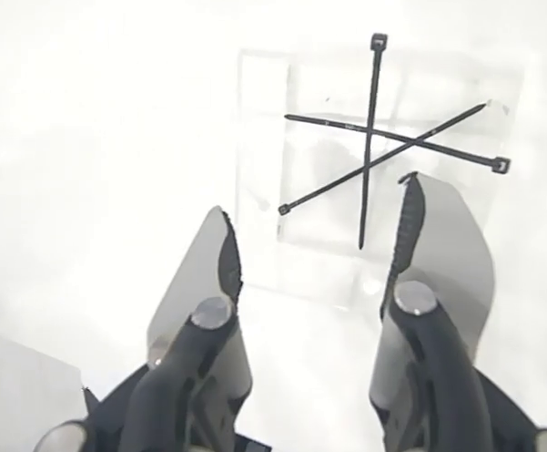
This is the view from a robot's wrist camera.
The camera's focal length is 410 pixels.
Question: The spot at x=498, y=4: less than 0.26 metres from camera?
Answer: Yes

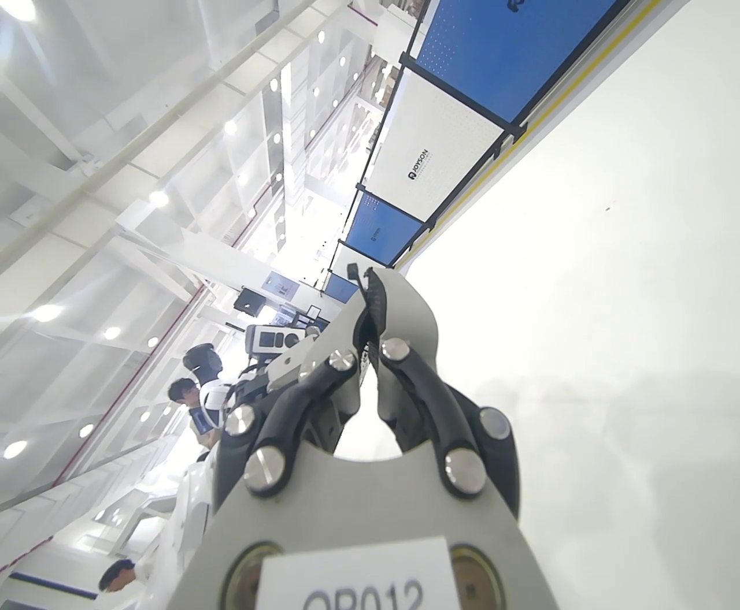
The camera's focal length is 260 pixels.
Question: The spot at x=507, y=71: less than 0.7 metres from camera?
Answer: No

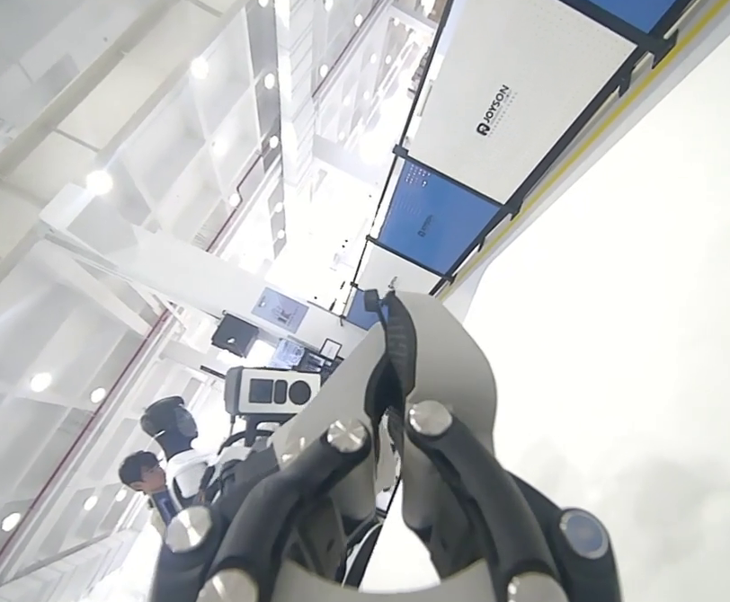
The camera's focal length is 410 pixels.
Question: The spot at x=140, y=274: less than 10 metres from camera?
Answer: Yes

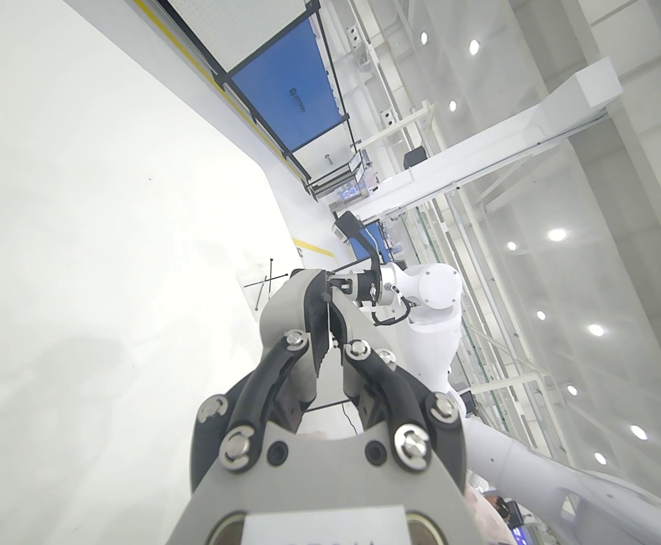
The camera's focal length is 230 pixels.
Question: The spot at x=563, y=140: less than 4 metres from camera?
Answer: Yes

